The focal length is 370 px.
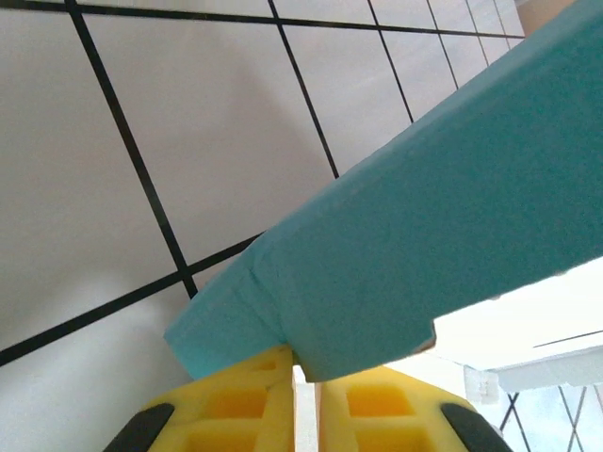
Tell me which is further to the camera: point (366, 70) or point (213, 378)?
point (366, 70)

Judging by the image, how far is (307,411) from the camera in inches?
6.10

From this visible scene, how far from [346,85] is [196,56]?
0.322 ft

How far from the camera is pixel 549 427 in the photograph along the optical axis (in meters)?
0.325

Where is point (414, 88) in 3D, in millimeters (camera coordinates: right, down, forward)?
(86, -105, 279)

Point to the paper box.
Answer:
(452, 207)

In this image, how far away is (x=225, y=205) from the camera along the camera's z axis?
15.4cm

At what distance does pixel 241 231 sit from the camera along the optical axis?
0.156 metres

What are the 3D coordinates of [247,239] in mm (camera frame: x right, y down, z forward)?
(-22, 5, 157)

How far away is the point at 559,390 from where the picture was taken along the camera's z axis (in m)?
0.356

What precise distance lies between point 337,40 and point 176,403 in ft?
0.728

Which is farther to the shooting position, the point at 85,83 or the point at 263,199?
the point at 263,199

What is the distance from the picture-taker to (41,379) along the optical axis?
0.104 metres

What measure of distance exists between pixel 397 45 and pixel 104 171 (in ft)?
0.766

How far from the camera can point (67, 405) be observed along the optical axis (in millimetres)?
107

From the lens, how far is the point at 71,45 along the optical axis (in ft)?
0.411

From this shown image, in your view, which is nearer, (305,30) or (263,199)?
(263,199)

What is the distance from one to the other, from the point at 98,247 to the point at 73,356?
3.4 centimetres
